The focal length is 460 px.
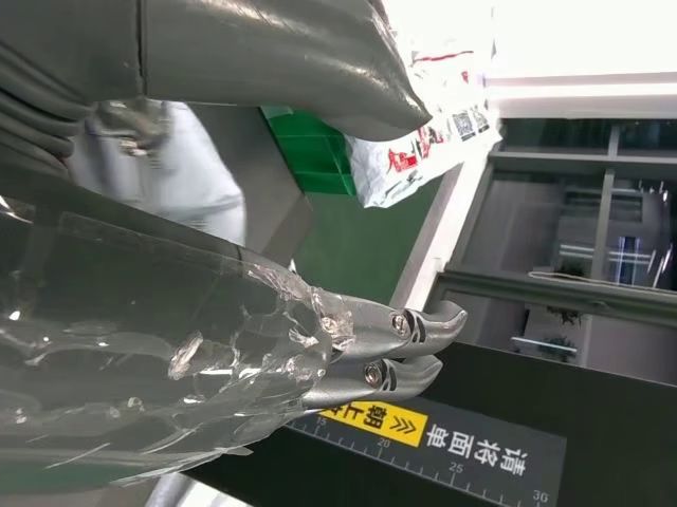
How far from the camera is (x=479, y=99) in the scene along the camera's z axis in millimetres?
643

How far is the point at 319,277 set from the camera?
0.605m

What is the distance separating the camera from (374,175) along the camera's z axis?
1.389ft

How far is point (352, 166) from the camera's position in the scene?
439mm
